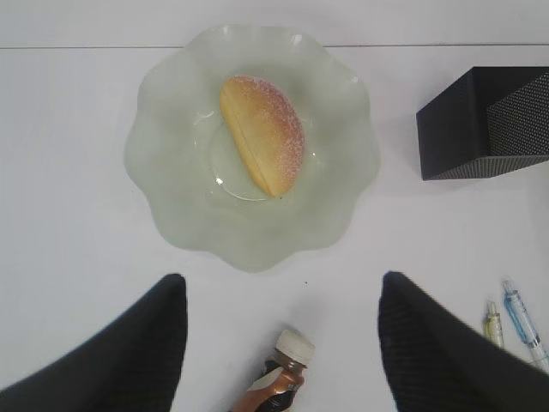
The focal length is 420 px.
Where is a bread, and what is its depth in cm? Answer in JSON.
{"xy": [263, 124], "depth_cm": 35.9}
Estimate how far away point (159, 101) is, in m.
0.376
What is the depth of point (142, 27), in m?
0.434
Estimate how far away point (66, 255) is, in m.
0.395
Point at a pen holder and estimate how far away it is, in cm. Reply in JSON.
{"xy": [509, 137], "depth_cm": 39.3}
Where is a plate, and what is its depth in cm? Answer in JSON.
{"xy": [184, 162], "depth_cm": 40.0}
